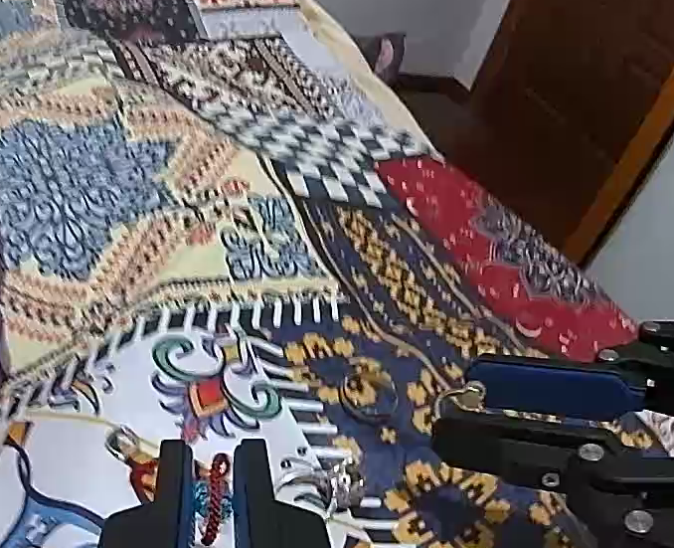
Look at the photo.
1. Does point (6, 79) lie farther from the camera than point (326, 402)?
yes
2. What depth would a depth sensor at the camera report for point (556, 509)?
That's 19.6 cm.
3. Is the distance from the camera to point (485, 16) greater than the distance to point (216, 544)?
yes
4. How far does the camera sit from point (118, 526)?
Looks like 8.7 cm.
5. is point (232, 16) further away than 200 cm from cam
no
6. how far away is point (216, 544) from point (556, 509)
Estimated: 11.8 cm.
